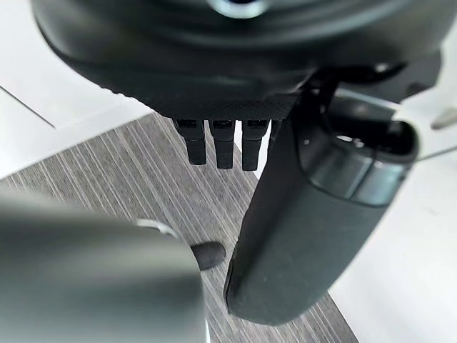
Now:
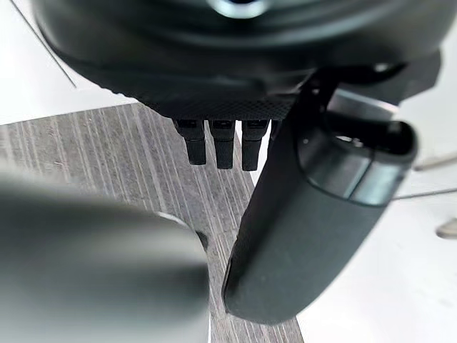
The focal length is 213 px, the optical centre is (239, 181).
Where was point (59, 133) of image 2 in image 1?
[51, 177]
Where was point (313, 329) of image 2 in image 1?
[350, 306]
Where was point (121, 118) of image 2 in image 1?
[107, 146]
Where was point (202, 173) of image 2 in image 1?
[202, 179]
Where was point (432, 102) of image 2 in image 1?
hidden
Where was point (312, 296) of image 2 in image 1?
on the gripper
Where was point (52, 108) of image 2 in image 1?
[37, 153]
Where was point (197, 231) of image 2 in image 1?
[211, 238]
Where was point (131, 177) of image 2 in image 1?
[132, 201]
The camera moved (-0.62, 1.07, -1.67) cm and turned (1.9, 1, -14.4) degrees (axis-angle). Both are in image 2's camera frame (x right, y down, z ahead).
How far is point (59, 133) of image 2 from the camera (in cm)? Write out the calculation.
Match in image 1: (51, 177)
Lens distortion: small
With the camera's turn undone = (51, 177) rotated by (-1.9, -1, 14.4) degrees = (51, 136)
Parallax in x = 51 - 59 = -8 px, too small to triangulate
Depth by eye ≈ 57.4 cm
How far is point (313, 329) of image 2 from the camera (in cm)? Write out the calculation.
Match in image 1: (350, 306)
Lens distortion: small
With the camera's turn undone = (350, 306) rotated by (-1.9, -1, 14.4) degrees = (312, 338)
Parallax in y = 338 - 329 = 9 px, too small to triangulate
Depth by eye ≈ 54.1 cm
